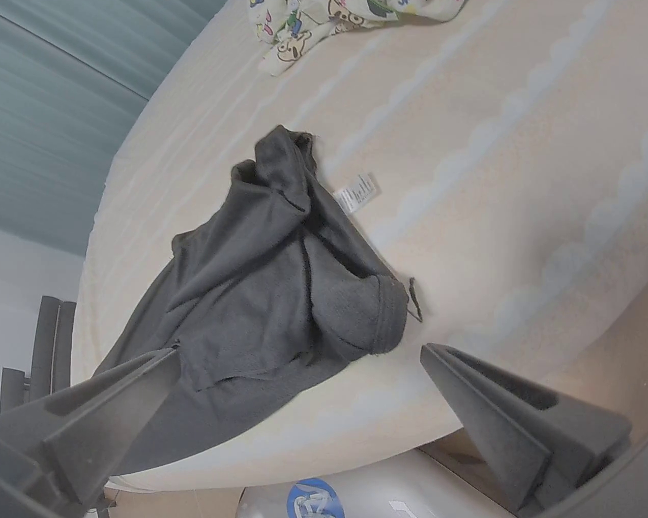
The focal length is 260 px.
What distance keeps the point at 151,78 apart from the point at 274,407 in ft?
5.71

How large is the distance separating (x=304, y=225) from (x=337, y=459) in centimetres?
14.7

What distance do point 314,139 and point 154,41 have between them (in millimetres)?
1573

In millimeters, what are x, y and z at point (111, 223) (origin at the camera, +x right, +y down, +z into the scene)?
(-615, -86, 613)

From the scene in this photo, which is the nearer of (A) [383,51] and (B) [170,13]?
(A) [383,51]

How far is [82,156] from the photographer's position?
48.77 inches

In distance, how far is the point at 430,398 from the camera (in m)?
0.12

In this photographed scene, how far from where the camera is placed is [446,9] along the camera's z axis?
15.0cm

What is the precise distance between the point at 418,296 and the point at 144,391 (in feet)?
0.41

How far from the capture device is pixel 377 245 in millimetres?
154

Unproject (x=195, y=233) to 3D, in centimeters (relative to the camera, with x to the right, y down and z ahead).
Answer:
(-12.8, -2.4, 24.4)

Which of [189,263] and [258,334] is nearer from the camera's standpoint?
[258,334]

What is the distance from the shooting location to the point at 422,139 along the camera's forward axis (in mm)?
152

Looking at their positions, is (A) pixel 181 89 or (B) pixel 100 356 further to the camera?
(A) pixel 181 89

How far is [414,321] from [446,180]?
7.9 centimetres

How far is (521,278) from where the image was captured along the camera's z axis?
10.9 centimetres

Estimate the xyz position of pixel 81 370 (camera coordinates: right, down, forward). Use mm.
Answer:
(-606, 316, 492)

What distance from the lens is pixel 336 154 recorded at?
19.1cm

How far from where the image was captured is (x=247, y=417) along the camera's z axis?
0.17 metres

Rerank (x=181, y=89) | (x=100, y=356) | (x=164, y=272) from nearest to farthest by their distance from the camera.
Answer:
(x=164, y=272), (x=100, y=356), (x=181, y=89)

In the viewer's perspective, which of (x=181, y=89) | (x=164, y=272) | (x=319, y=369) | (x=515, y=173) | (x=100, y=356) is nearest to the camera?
(x=515, y=173)

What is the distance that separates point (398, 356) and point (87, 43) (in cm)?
184.7

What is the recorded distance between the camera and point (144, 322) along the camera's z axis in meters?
0.28
